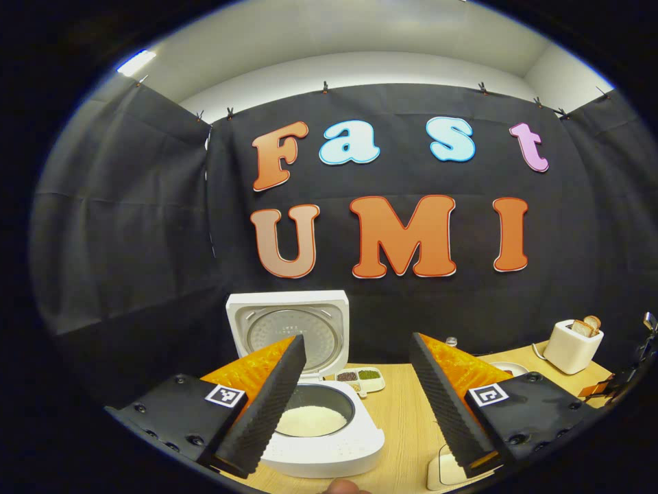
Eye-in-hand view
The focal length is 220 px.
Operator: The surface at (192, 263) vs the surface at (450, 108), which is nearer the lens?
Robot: surface at (450, 108)
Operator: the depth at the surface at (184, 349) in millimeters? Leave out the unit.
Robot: 638
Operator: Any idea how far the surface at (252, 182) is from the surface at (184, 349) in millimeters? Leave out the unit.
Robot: 863
